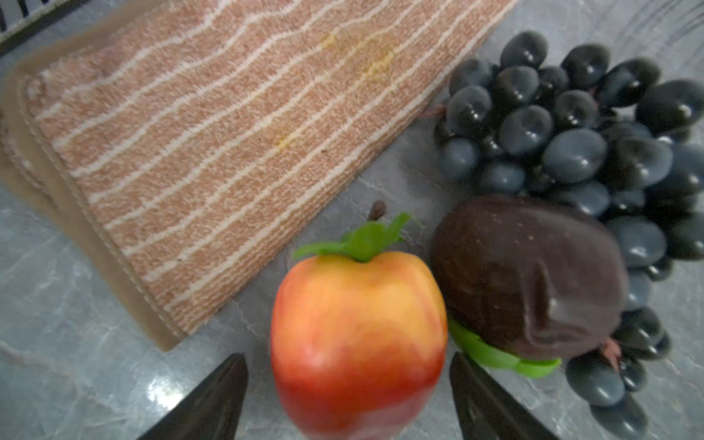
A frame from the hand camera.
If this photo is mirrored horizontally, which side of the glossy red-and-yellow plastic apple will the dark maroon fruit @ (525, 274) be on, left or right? Left
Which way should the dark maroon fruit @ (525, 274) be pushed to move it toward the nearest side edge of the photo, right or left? Right
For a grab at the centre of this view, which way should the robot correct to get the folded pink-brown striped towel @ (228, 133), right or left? Left
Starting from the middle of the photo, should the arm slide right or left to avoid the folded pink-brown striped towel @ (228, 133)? Right
